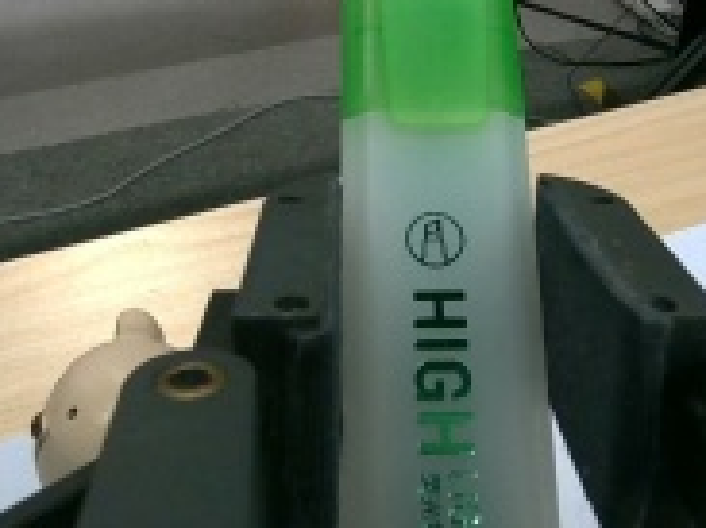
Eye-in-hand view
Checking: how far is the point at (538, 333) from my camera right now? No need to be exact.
0.09 m.
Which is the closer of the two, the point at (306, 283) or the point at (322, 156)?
The point at (306, 283).
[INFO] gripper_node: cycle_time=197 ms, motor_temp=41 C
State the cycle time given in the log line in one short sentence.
The cycle time is 197 ms.
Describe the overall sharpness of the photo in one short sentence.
The photo is somewhat soft and blurry, with little fine detail.
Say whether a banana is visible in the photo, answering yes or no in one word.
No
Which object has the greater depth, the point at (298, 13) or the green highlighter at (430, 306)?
The point at (298, 13).
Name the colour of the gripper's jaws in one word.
Black
